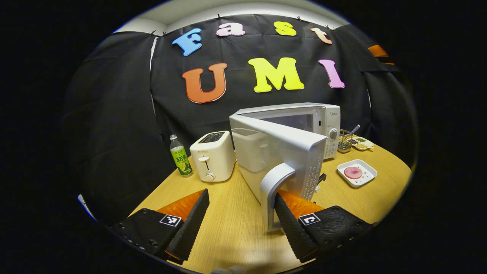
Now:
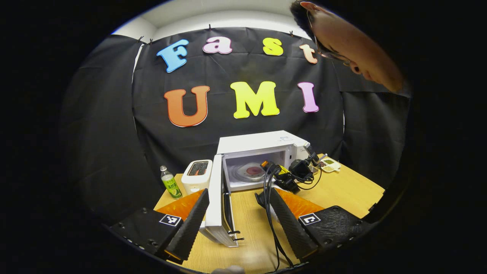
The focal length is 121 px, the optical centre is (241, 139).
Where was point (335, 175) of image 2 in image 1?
[369, 153]
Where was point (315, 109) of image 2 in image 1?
[342, 85]
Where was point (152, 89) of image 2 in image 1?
[170, 72]
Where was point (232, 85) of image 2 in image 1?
[250, 61]
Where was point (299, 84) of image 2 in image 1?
[320, 61]
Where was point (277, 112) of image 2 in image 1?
[301, 86]
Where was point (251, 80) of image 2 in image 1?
[269, 57]
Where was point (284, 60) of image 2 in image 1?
[299, 40]
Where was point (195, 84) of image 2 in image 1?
[212, 63]
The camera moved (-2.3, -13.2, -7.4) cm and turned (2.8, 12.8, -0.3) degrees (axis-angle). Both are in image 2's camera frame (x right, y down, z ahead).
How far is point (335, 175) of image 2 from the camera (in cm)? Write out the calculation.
Same point in image 1: (369, 153)
Lens distortion: too large to triangulate
Depth by eye ≈ 50.6 cm
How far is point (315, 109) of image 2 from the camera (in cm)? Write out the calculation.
Same point in image 1: (342, 85)
Lens distortion: too large to triangulate
Depth by eye ≈ 84.1 cm
